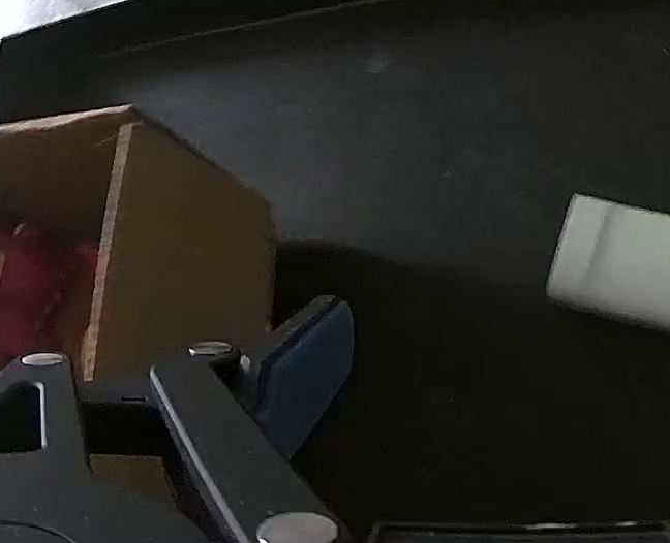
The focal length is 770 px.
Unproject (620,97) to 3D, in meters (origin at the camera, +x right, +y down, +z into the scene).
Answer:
(0.103, -0.063, 0.261)

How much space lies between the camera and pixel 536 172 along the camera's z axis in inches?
10.55

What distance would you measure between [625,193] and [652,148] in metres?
0.020

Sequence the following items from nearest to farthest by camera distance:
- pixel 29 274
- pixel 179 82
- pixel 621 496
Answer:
1. pixel 621 496
2. pixel 29 274
3. pixel 179 82

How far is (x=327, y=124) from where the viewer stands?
31.3 centimetres

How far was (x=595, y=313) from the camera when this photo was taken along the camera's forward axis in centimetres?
24.2

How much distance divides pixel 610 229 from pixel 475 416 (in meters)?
0.077

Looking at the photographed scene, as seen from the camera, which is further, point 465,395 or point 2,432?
point 465,395

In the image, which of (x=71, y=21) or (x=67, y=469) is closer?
(x=67, y=469)

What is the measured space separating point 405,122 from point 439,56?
0.102 ft

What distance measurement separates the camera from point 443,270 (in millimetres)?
274

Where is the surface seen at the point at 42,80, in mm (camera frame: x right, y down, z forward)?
(-166, -97, 398)

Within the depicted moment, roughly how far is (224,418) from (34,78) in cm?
36.7

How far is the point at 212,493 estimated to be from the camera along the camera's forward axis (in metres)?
0.072

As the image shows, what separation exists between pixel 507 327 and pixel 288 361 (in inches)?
6.16

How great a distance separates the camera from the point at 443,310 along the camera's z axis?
27.0cm

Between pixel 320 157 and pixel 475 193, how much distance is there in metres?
0.069

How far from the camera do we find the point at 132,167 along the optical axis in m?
0.219

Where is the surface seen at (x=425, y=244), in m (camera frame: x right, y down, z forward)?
(0.033, -0.010, 0.279)

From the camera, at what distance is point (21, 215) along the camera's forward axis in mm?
316

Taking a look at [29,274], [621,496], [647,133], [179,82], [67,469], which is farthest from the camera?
[179,82]

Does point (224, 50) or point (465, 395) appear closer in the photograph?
point (465, 395)

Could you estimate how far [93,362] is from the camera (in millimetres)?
203
